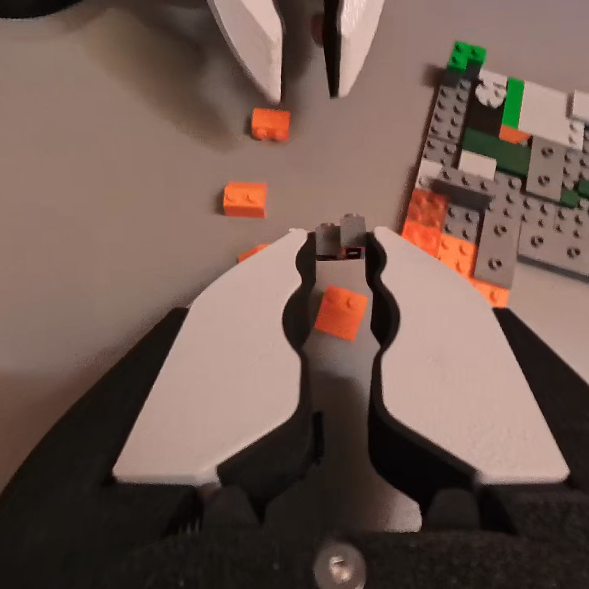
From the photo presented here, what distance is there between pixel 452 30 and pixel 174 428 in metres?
0.243

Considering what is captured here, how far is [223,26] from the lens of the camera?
142 millimetres

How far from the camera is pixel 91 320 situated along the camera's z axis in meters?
0.171

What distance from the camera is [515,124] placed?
192 mm

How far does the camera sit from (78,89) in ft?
0.663

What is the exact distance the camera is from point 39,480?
6.9cm

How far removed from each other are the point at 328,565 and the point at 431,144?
18.0 cm

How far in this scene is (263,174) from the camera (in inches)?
7.49

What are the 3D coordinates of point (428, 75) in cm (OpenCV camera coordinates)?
(6.9, -11.3, 20.8)

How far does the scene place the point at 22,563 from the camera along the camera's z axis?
0.060 metres

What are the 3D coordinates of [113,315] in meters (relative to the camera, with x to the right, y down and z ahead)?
(-0.065, 0.006, 0.171)

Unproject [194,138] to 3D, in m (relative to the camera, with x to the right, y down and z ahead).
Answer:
(-0.043, -0.071, 0.195)

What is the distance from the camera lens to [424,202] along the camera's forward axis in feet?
0.591

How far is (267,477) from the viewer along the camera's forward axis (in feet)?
0.242
